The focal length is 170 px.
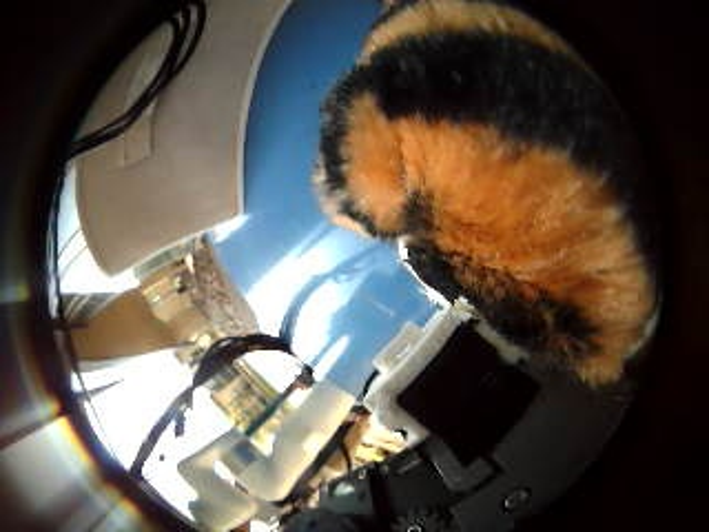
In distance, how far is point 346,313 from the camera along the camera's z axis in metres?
0.134

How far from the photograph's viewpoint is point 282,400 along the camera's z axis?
567mm

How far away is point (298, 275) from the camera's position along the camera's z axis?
0.150 m

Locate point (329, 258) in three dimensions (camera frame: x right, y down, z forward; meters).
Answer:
(-0.017, -0.003, 0.119)

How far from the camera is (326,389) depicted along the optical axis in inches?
11.68

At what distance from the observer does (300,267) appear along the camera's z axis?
14.3cm

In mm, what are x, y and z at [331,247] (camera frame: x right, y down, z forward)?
(-14, -10, 113)

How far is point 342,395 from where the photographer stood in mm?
294

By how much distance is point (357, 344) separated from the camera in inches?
5.76

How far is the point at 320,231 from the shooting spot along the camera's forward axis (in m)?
0.112

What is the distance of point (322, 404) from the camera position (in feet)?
0.885
